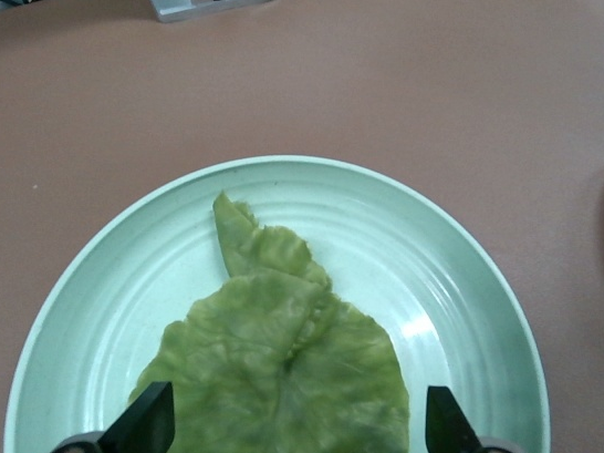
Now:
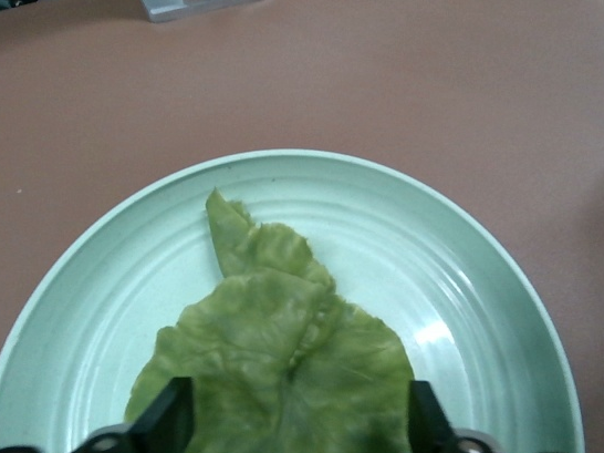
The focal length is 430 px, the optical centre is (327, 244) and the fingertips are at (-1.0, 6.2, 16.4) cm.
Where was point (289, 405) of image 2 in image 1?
[285, 393]
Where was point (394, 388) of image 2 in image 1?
[382, 380]
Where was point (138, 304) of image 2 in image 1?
[149, 297]
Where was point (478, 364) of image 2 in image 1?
[460, 360]
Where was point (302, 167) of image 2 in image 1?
[303, 172]
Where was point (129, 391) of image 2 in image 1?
[136, 381]
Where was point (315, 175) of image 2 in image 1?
[315, 180]
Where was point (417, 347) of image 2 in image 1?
[405, 343]
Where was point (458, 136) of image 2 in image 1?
[451, 143]
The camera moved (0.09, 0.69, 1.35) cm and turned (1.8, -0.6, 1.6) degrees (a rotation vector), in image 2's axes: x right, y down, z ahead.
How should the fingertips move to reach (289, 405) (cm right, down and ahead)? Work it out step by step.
In image 1: (285, 393)
Lens distortion: small
Without the rotation = (285, 393) rotated by (-1.8, 0.6, -1.6) degrees = (293, 409)
Parallax in x = 293 − 289 = 4 px, too small to triangulate
Estimated depth ≈ 15.3 cm
Right of the camera = (x − centre x) × depth ÷ focal length = (289 − 327) × 15.3 ÷ 430 = -1.4 cm
Down from the camera = (y − centre y) × depth ÷ focal length = (405 − 244) × 15.3 ÷ 430 = 5.7 cm
Offset = (right, down, depth) − fingertips = (-1.4, 5.7, 15.3) − (-1.0, 6.2, 16.4) = (-0.4, -0.5, -1.1) cm
Between the fingers? yes
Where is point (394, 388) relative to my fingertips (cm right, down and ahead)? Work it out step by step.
In image 1: (382, 380)
Lens distortion: small
Without the rotation = (382, 380) rotated by (-1.8, 0.6, -1.6) degrees = (391, 394)
Parallax in y = 394 − 388 = 6 px, too small to triangulate
Estimated depth ≈ 15.8 cm
Right of the camera = (x − centre x) × depth ÷ focal length = (394 − 327) × 15.8 ÷ 430 = 2.5 cm
Down from the camera = (y − centre y) × depth ÷ focal length = (388 − 244) × 15.8 ÷ 430 = 5.3 cm
Offset = (right, down, depth) − fingertips = (2.5, 5.3, 15.8) − (-1.0, 6.2, 16.4) = (3.5, -0.9, -0.6) cm
Between the fingers? maybe
